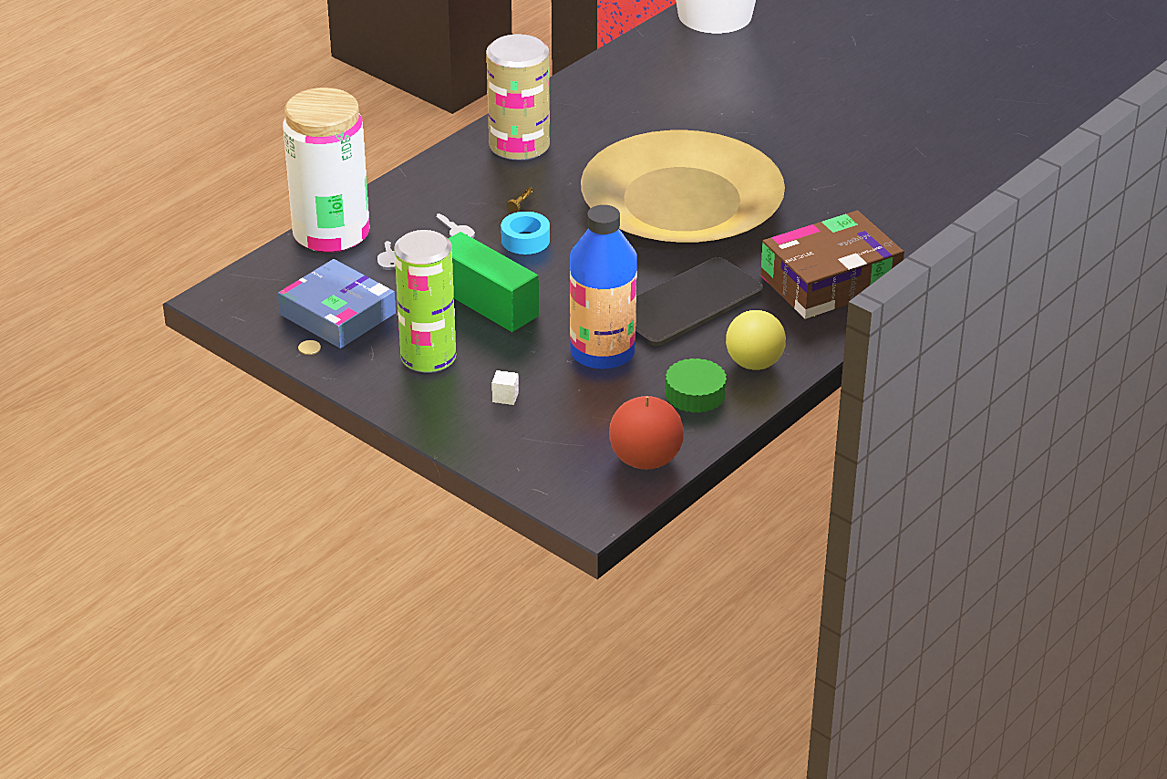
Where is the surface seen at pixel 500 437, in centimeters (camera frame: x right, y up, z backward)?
(-7.7, -4.4, -215.2)

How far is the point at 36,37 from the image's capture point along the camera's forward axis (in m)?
4.497

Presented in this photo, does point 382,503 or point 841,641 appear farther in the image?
point 382,503

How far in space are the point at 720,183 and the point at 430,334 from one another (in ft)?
1.434

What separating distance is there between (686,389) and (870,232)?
29.3cm

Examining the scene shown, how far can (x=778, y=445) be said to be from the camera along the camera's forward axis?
353.6 centimetres

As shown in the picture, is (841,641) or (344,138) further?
(344,138)

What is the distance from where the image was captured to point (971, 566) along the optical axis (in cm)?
199.5

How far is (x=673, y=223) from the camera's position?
241.8 cm

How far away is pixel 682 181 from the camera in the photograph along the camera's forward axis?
8.138ft

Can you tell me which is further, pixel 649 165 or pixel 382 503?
pixel 382 503

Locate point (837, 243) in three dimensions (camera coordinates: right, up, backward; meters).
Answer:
(0.252, 0.145, -2.320)

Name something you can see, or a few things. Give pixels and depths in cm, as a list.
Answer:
- can [518, 97]: 246.6 cm
- cap [696, 385]: 218.0 cm

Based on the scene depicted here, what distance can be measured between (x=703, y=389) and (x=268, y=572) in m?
1.293

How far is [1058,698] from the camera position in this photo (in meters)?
2.325

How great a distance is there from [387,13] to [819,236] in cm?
208.9

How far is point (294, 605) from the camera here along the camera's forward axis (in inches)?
128.39

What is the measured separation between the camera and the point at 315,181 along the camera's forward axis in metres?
2.324
